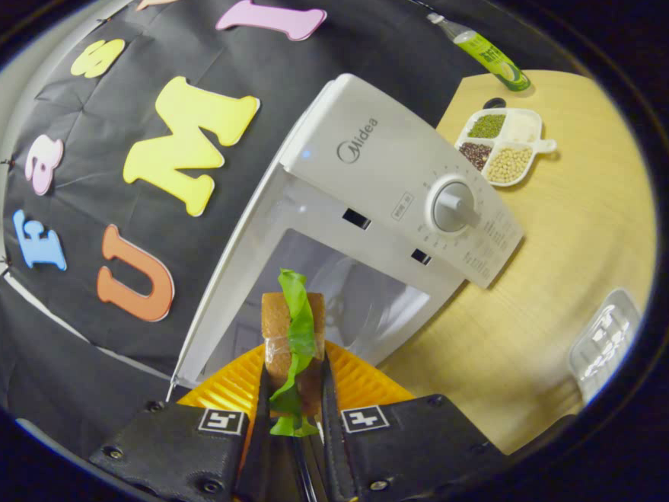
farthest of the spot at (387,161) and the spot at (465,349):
the spot at (465,349)
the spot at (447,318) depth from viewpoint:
29 cm
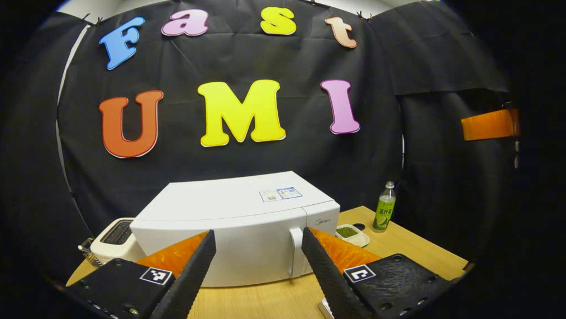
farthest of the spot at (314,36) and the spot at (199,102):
the spot at (314,36)
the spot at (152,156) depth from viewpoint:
54 cm
